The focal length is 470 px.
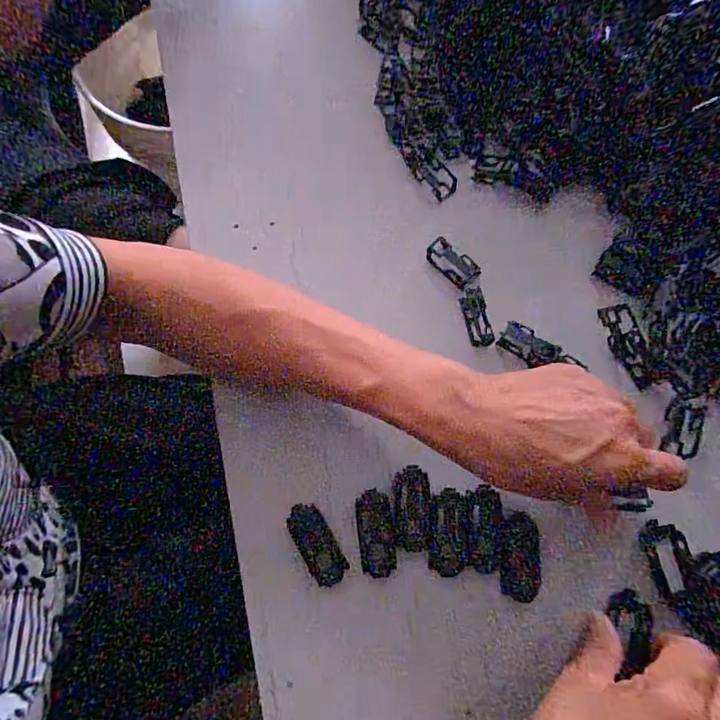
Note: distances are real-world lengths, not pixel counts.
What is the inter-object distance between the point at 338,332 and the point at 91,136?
0.67 meters

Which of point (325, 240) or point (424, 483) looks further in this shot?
point (325, 240)

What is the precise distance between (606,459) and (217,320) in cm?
21.9

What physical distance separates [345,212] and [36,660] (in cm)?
64.5

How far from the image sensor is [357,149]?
0.65 metres

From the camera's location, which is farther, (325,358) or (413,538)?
(413,538)

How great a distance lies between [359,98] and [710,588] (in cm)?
59.5

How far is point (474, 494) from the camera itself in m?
0.29

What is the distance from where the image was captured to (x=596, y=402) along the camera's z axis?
0.791ft

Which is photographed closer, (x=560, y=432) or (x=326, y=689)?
(x=560, y=432)

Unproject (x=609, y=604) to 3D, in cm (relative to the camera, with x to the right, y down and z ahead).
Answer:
(15.2, 14.9, 28.4)

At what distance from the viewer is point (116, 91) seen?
2.695 feet

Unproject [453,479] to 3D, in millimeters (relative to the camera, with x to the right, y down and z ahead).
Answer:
(60, 76, 298)

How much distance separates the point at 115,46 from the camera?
0.75m

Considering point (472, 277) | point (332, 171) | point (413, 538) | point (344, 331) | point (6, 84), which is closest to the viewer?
point (344, 331)

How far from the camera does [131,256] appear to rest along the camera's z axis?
26.7 centimetres

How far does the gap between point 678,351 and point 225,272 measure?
12.15 inches

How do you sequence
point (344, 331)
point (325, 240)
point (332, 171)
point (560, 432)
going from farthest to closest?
point (325, 240) → point (332, 171) → point (344, 331) → point (560, 432)

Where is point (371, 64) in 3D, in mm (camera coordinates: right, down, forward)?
(13, -334, 526)

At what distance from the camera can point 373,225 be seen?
0.74m

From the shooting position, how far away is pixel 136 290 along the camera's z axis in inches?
9.97

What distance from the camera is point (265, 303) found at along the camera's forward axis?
0.872 ft

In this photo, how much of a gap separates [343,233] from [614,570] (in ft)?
2.00
